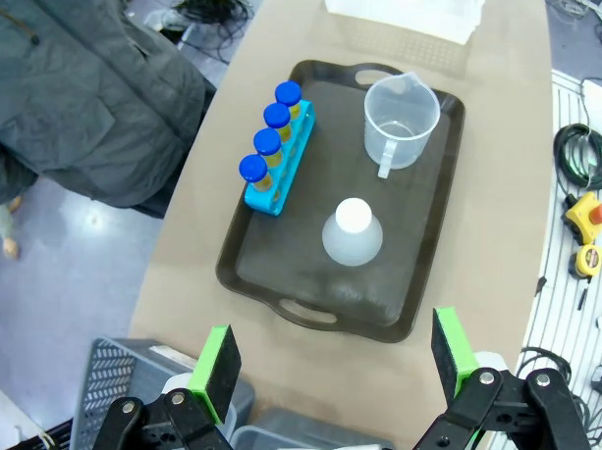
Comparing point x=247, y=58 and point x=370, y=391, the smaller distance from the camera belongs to point x=370, y=391.
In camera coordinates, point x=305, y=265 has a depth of 50.9 cm.
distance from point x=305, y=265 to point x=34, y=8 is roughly 53.8 cm
